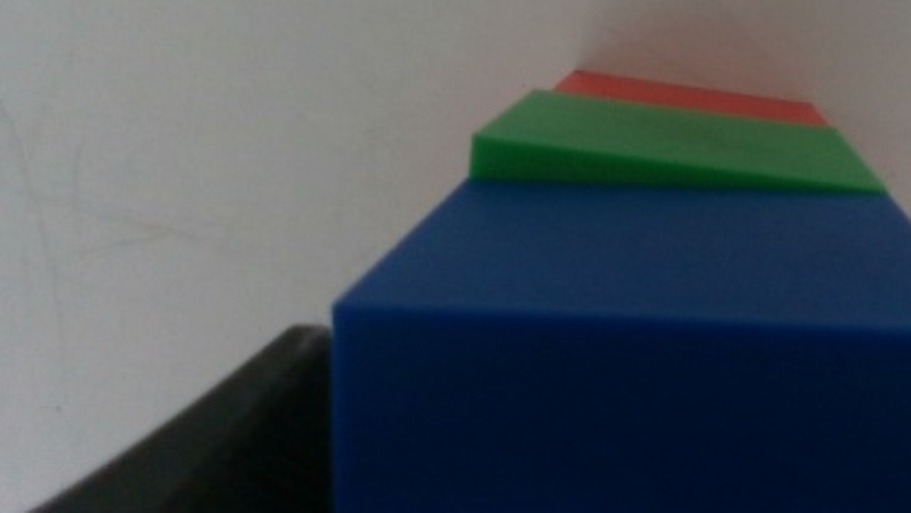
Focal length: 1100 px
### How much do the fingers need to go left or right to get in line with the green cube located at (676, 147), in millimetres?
right by 4 mm

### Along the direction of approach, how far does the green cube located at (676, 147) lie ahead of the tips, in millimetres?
53 mm

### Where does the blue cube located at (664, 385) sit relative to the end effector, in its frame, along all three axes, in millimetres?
left by 1 mm, then up by 16 mm, then back by 20 mm

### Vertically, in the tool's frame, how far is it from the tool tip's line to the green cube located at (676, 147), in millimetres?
up by 9 mm

